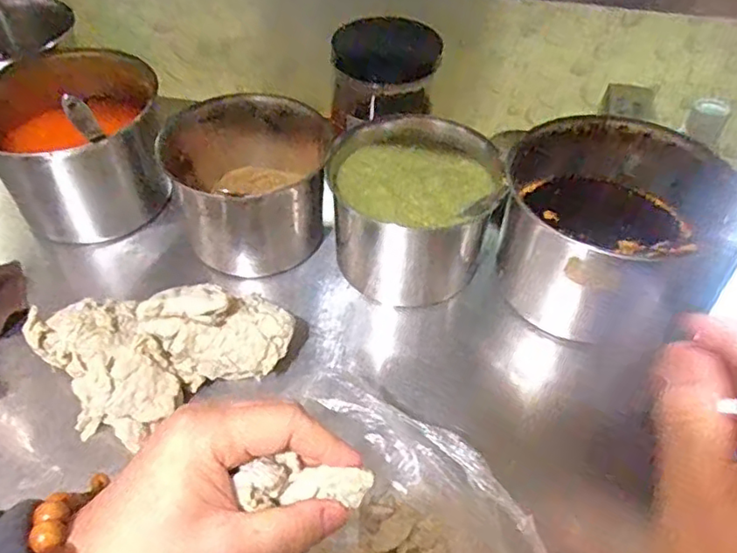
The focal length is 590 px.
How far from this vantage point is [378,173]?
0.472 m

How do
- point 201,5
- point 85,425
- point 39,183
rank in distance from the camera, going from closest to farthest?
1. point 85,425
2. point 39,183
3. point 201,5

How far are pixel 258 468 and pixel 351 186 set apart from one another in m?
0.244

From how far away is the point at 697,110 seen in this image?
48.6cm

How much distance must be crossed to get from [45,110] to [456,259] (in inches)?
15.75

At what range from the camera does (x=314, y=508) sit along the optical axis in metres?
0.282

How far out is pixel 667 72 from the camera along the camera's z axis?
607 mm

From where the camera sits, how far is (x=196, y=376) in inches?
15.86

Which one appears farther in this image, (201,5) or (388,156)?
(201,5)

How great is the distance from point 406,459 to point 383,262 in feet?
0.603

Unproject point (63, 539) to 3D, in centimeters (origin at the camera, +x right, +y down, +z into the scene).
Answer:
(-13.4, 11.6, 24.7)

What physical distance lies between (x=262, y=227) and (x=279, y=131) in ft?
0.354

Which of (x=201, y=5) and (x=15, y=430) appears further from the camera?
(x=201, y=5)

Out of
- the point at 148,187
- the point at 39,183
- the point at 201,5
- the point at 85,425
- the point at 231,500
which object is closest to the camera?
the point at 231,500

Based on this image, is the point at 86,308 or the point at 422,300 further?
the point at 422,300

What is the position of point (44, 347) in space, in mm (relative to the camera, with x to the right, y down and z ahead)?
(-223, 49, 391)

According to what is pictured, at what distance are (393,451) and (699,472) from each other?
0.580 feet

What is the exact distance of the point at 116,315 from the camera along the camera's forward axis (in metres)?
0.414

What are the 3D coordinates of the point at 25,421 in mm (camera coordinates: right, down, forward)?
(-244, 103, 402)

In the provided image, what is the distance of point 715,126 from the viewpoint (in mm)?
487

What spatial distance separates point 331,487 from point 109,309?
223 millimetres

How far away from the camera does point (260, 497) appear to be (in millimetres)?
284

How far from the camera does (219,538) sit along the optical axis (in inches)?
9.96
